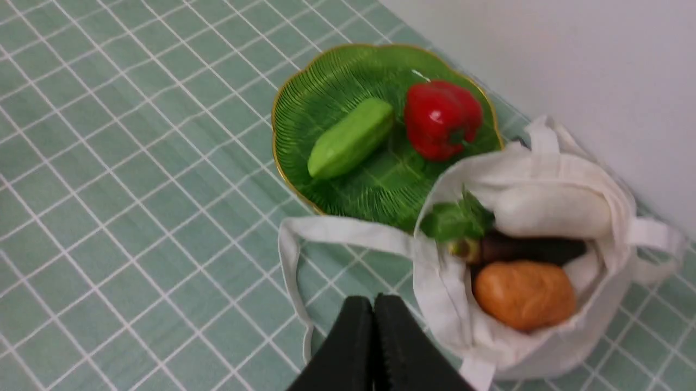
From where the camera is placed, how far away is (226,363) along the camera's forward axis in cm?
43.3

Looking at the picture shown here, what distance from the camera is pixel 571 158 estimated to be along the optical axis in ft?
1.540

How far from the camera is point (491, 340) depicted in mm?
411

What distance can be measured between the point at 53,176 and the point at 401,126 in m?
0.367

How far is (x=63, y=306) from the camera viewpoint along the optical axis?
1.418 ft

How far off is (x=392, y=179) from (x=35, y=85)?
1.297 feet

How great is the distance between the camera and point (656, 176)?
546 millimetres

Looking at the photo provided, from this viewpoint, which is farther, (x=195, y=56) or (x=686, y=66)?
(x=195, y=56)

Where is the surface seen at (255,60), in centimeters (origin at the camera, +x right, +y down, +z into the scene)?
(-11.1, -17.1, 59.7)

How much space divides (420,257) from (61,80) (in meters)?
0.428

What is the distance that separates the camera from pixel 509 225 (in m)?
0.442

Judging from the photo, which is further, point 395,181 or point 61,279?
point 395,181

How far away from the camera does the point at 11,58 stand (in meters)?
0.535

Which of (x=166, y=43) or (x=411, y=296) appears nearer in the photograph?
(x=411, y=296)

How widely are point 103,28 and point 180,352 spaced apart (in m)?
0.390

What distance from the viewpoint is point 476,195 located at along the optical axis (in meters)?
0.467

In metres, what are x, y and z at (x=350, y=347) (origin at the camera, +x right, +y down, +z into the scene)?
(0.000, 0.029, 0.097)

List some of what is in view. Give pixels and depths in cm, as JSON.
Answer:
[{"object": "bag", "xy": [446, 288], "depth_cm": 40.1}, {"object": "potato", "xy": [523, 294], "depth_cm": 43.0}]
